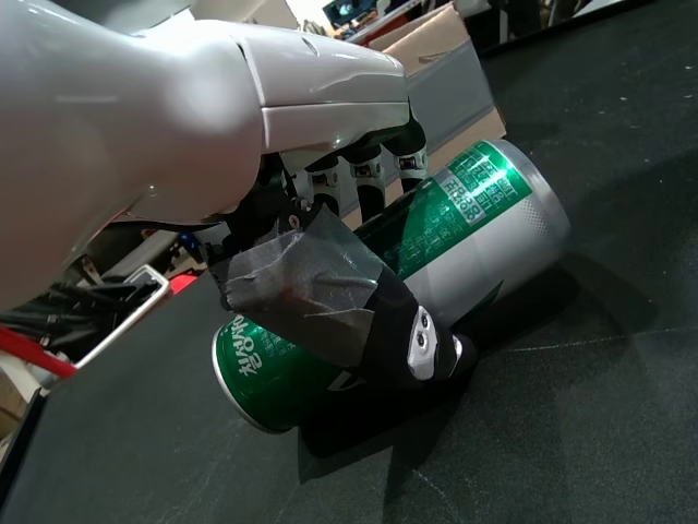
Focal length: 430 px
(1) Can you tell how far the surface at (87,330) is from the camera? Reply in plain English.
Solution: Roughly 103.6cm.
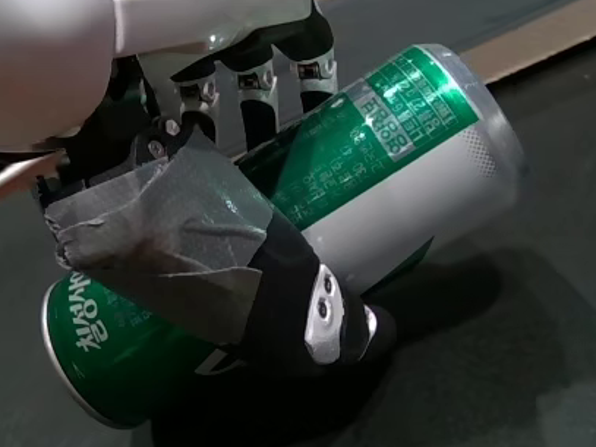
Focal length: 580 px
(2) Can you tell how far the surface at (448,353) is from the camera? Reply in plain English.
Solution: Roughly 17.2cm.
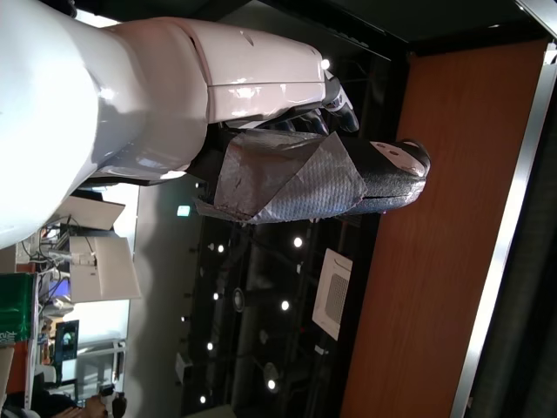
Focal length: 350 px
(3) Can you tell how far the surface at (408,104) is from the camera? Reply in plain English.
Solution: Roughly 72.3cm.
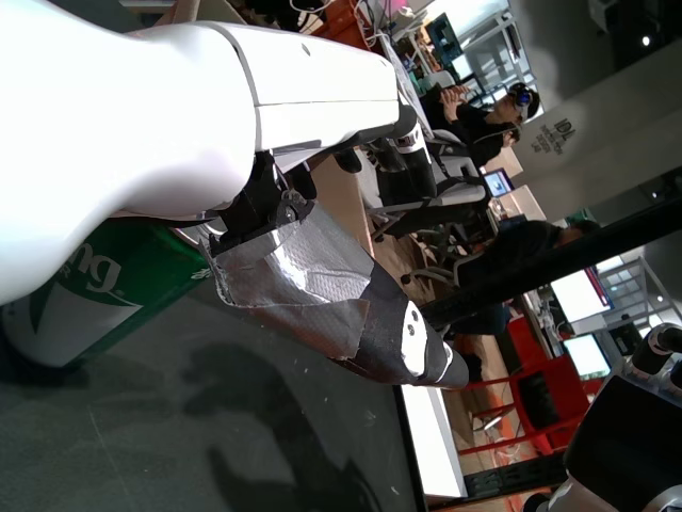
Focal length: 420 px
(4) Can you tell how far the surface at (145,336) is from the camera? Reply in plain English.
Solution: Roughly 26.0cm.
